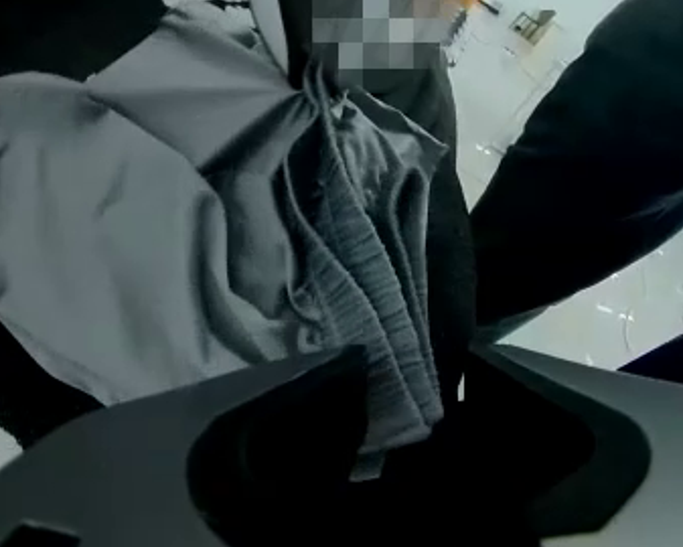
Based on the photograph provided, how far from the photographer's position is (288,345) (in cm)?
12.2

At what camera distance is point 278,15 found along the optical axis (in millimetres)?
115

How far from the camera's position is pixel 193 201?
0.14 meters

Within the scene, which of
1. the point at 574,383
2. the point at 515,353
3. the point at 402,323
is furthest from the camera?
the point at 402,323

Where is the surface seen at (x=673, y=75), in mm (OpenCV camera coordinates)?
(248, -136, 113)

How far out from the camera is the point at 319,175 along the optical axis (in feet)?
0.42

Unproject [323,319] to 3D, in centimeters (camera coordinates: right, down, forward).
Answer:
(-0.7, 1.7, 12.2)

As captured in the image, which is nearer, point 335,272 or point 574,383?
point 574,383

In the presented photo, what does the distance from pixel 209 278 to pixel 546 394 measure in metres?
0.12

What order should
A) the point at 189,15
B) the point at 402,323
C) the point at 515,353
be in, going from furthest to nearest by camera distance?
1. the point at 189,15
2. the point at 402,323
3. the point at 515,353

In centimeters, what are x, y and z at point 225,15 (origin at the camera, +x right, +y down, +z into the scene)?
(-11.3, -21.2, 20.4)

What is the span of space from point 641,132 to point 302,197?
0.874ft

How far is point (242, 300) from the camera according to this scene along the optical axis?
128 mm

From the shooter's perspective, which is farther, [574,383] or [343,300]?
[343,300]

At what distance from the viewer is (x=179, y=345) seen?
120 mm

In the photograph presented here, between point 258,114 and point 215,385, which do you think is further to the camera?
point 258,114

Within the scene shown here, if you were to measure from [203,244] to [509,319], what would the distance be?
34.8cm

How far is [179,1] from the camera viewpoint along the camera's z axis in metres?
0.20

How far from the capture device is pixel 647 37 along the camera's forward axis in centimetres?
11.6

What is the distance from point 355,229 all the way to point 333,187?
0.02 m

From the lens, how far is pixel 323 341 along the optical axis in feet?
0.40

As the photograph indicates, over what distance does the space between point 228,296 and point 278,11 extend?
13.2 cm
